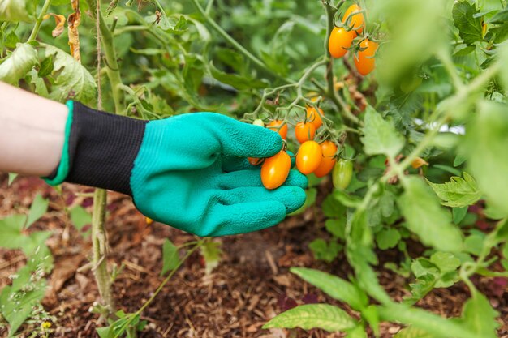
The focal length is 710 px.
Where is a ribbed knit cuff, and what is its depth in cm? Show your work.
Location: (102, 148)
Opposite edges: (97, 110), (106, 188)
Apparent size = sqrt((106 - 97)**2 + (188 - 110)**2) = 79 px
Real size ~ 7.1 cm
Depth = focal length * real size / apparent size = 710 * 7.1 / 79 = 63.8 cm
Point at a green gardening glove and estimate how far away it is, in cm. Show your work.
Location: (181, 169)
Opposite edges: (66, 143), (303, 198)
Apparent size = sqrt((303 - 66)**2 + (198 - 143)**2) = 243 px
Real size ~ 22.7 cm
Depth = focal length * real size / apparent size = 710 * 22.7 / 243 = 66.3 cm
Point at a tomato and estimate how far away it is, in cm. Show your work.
Location: (276, 170)
Opposite edges: (266, 188), (286, 152)
Apparent size = sqrt((286 - 266)**2 + (188 - 152)**2) = 41 px
Real size ~ 4.0 cm
Depth = focal length * real size / apparent size = 710 * 4.0 / 41 = 69.3 cm
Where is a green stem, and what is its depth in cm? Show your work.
Location: (101, 249)
Opposite edges: (96, 189), (109, 312)
Apparent size = sqrt((109 - 96)**2 + (312 - 189)**2) = 124 px
Real size ~ 13.0 cm
Depth = focal length * real size / apparent size = 710 * 13.0 / 124 = 74.4 cm
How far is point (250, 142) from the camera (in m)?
0.68
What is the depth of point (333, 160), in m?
0.72
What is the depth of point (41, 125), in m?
0.62
